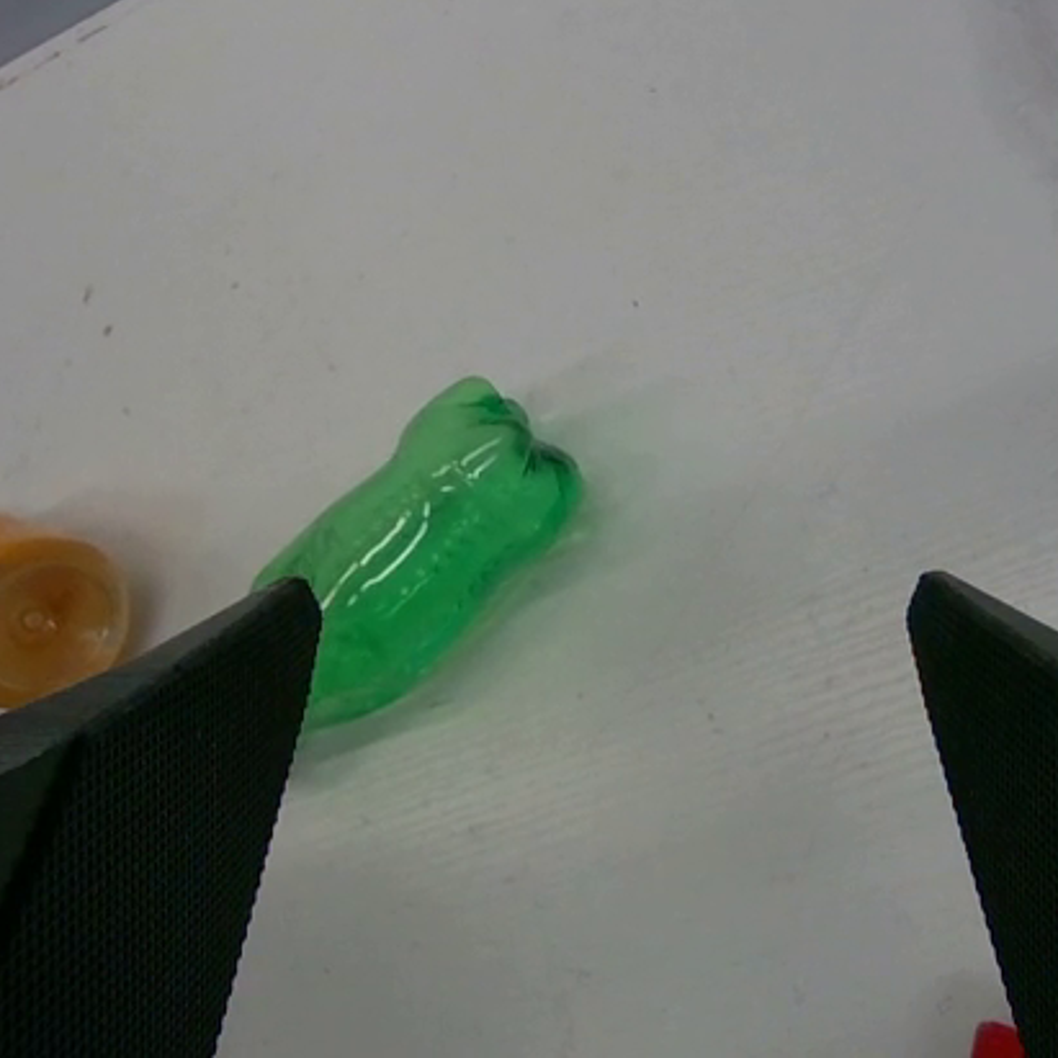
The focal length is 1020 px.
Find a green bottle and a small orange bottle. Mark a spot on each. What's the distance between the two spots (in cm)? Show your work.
Green bottle: pixel (405, 557), depth ≈ 32.1 cm
Small orange bottle: pixel (11, 606), depth ≈ 35.1 cm
Difference across the image ≈ 14.6 cm
Depth difference = 35.1 − 32.1 = 3.0 cm
Straight-line distance = √(difference across the image² + depth difference²) = √(14.6² + 3.0²) = 14.9 cm
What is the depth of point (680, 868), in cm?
30.6
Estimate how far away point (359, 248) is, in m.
0.43
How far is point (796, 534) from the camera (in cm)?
32.8
